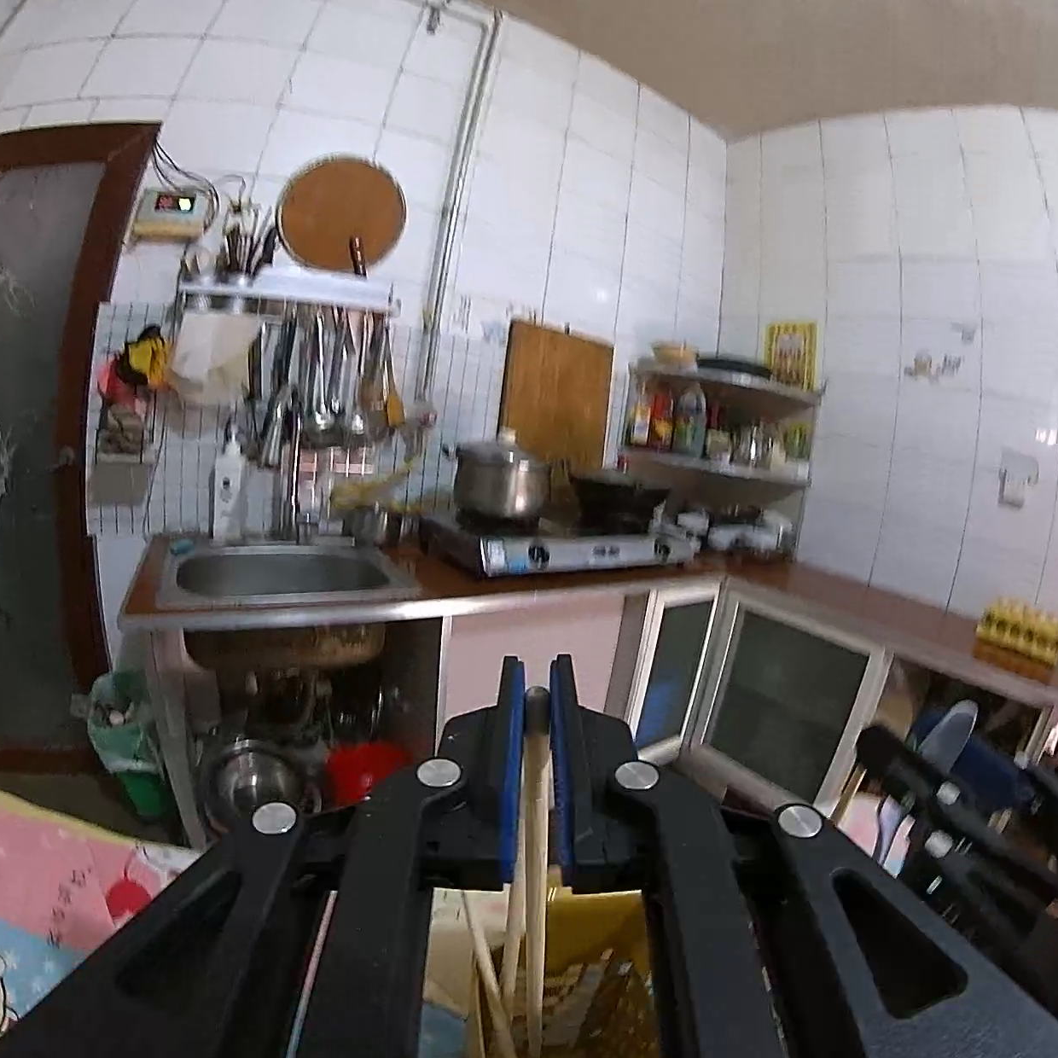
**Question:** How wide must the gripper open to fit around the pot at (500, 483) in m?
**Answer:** about 0.24m

